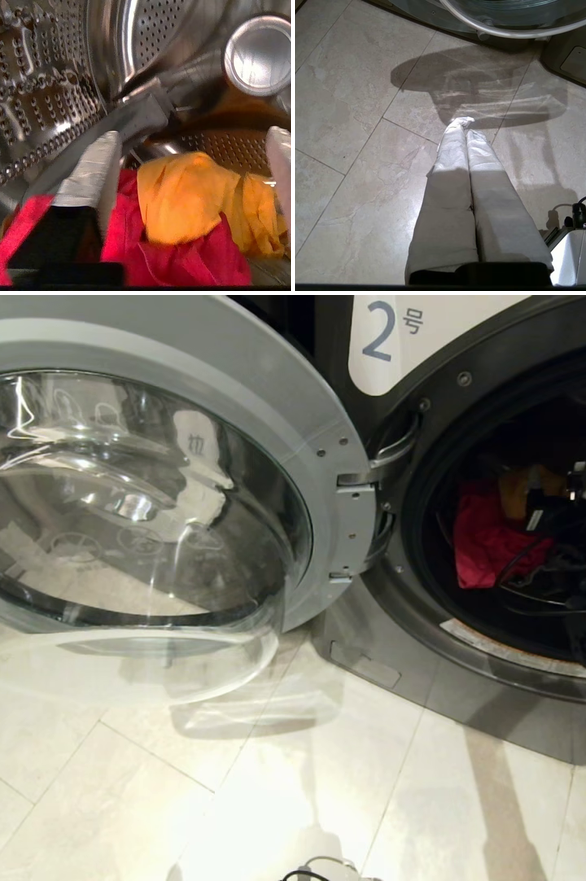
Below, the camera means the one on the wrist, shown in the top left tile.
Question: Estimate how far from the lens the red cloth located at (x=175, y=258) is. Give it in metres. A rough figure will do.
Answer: 0.25 metres.

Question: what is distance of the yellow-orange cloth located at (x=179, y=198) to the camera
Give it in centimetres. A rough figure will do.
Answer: 28 centimetres.

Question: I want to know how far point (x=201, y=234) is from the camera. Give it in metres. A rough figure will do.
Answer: 0.27 metres.

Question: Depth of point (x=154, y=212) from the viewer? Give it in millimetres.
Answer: 274 millimetres.

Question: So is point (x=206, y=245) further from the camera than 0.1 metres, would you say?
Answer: Yes.

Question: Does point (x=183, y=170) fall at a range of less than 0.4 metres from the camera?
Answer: Yes.

